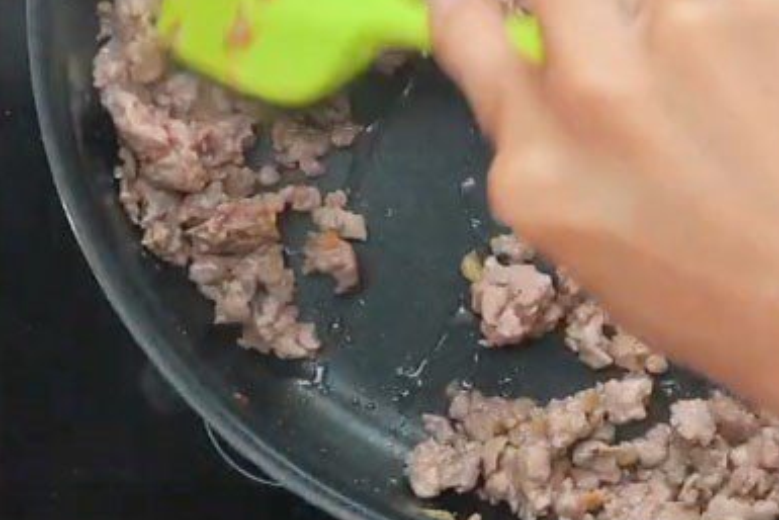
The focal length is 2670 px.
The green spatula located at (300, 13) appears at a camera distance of 57.0 cm.
